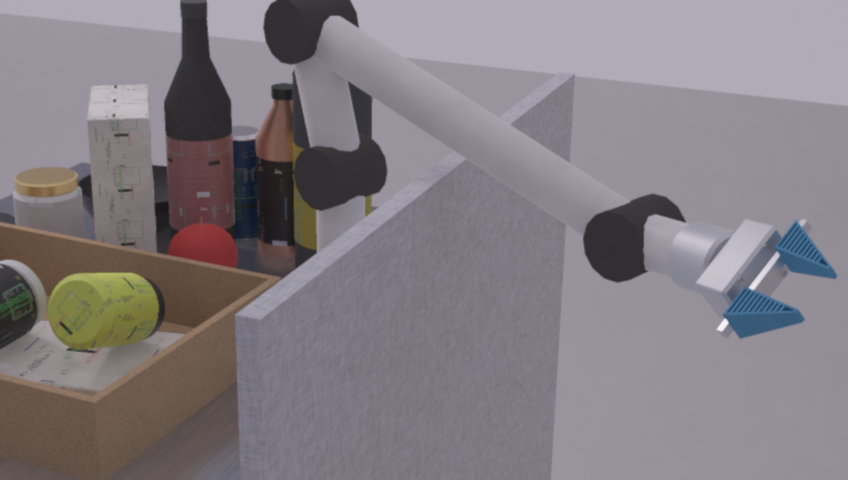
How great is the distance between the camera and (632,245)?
1.13 metres

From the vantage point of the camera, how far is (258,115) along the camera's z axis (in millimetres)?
5369

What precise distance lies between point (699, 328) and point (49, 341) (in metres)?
2.44

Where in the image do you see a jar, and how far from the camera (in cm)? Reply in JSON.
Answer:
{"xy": [105, 310], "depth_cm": 124.2}

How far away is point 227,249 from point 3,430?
395mm

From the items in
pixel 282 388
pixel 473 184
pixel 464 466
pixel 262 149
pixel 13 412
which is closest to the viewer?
pixel 282 388

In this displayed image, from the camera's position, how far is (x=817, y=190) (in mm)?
4613

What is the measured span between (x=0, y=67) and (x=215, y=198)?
482.3 centimetres

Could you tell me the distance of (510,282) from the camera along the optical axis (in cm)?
150.8

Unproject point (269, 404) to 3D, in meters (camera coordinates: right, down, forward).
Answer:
(-0.111, 0.118, 0.973)

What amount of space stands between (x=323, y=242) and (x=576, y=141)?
3.85m

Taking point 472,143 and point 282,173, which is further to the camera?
point 282,173

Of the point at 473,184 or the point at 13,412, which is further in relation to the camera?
the point at 473,184

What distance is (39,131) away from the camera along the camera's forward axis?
5100mm

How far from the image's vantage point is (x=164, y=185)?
174.5cm

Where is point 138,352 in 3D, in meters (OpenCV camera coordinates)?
(-0.279, 0.110, 1.326)

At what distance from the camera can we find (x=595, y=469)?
2.84 m

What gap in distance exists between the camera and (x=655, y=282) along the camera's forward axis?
3.81 metres
